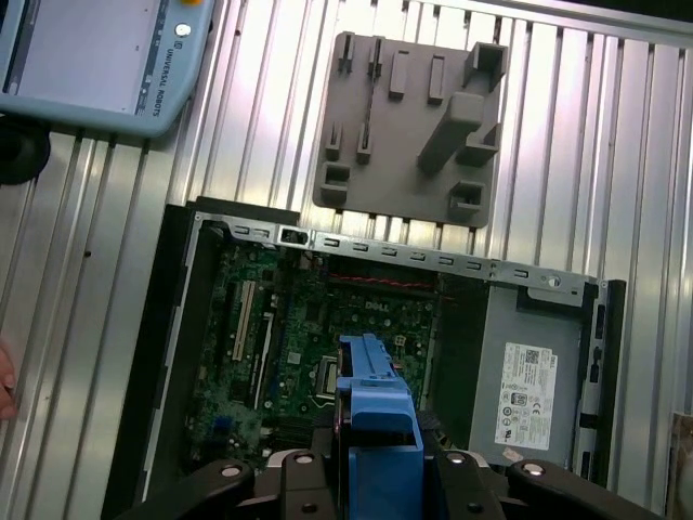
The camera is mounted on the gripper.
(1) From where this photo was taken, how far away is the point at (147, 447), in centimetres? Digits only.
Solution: 30.9
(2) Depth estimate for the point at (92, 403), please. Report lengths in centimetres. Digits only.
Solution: 47.5
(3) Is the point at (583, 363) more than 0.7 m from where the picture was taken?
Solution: no
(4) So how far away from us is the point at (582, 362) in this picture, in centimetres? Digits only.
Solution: 33.3
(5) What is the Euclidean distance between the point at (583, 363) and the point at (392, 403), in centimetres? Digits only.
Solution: 27.0
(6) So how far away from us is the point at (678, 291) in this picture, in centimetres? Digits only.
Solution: 50.9
